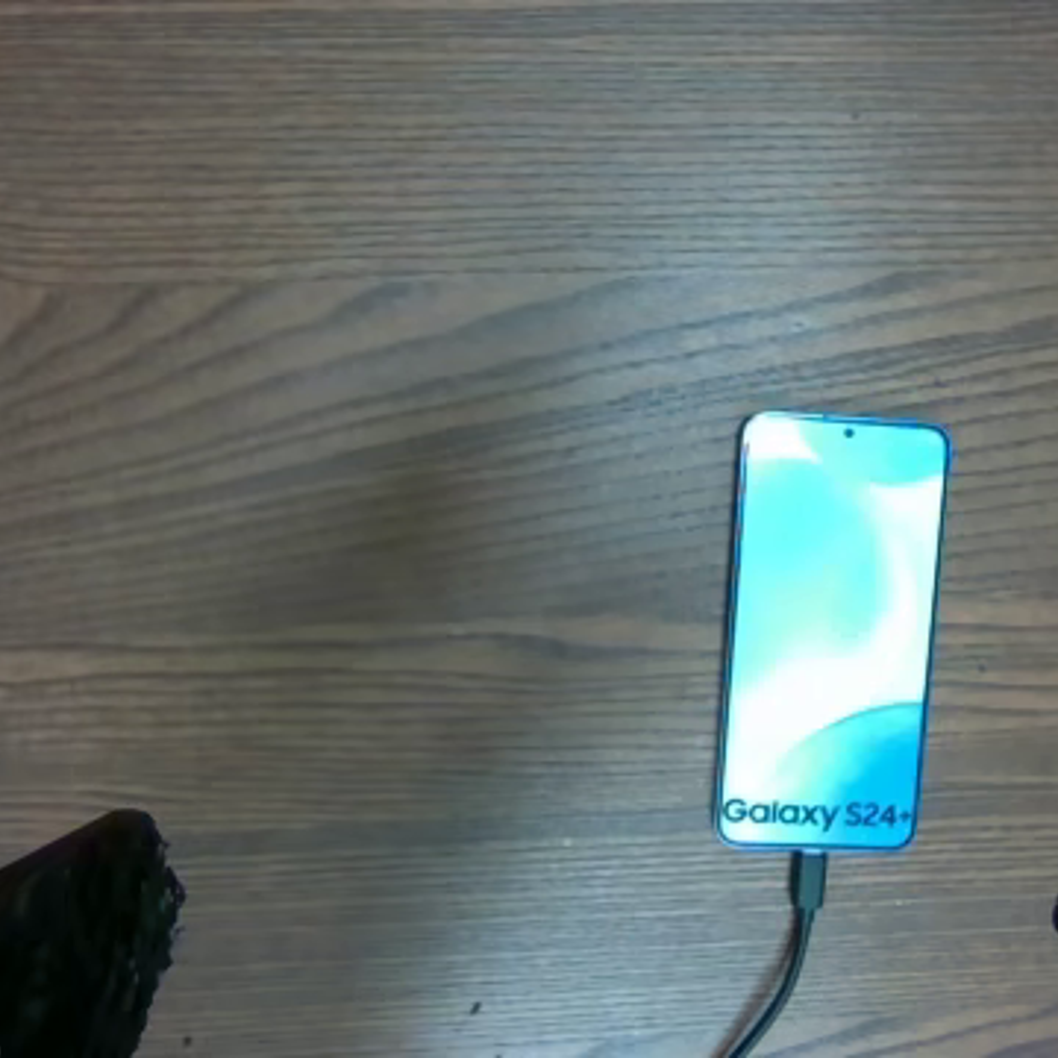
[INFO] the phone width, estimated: 73 mm
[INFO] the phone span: 156 mm
